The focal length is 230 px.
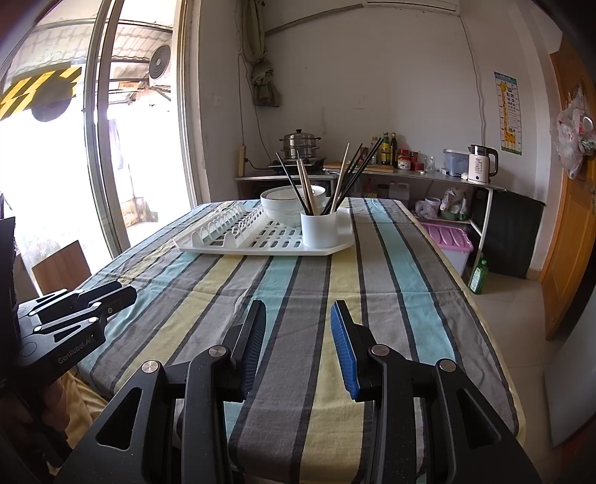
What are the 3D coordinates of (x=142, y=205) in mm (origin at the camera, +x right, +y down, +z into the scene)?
(-2403, -691, 2958)

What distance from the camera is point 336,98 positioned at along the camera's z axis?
148.6 cm

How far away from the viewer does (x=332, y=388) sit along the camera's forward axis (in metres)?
0.17

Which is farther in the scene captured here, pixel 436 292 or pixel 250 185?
pixel 250 185

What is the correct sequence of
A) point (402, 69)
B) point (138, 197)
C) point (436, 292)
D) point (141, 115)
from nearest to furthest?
point (436, 292) < point (402, 69) < point (141, 115) < point (138, 197)

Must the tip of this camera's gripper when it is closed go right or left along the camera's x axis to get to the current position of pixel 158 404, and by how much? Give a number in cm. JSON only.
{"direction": "left", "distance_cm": 4.4}

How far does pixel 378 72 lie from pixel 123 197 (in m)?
3.78

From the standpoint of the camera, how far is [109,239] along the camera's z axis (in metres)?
0.87

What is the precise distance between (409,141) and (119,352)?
1.86 m

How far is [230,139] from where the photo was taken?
1.42 metres

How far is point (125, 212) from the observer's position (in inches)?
117.05

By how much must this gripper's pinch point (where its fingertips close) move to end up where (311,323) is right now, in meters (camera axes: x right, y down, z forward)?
(0.017, 0.049, 0.126)

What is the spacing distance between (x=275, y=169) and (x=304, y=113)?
612mm

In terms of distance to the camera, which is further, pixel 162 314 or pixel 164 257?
pixel 164 257

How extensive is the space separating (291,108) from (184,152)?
948 mm

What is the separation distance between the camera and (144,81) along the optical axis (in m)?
1.90

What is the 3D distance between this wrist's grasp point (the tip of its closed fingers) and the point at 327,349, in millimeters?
115

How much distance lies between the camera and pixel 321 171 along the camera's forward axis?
142.9 cm

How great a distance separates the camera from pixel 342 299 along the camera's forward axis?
0.956 feet

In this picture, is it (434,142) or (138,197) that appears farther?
(138,197)

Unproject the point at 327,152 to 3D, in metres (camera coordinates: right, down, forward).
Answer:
(0.248, -0.775, 1.693)

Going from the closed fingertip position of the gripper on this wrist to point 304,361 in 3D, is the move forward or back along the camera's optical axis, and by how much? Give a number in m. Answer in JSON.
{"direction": "forward", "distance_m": 0.078}

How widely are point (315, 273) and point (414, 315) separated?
161 millimetres

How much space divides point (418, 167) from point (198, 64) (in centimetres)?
162.4

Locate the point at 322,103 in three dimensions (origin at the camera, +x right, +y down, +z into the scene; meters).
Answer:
(0.206, -1.154, 1.539)

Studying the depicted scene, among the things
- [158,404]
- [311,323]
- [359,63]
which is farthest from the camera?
[359,63]

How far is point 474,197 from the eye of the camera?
1.29 m
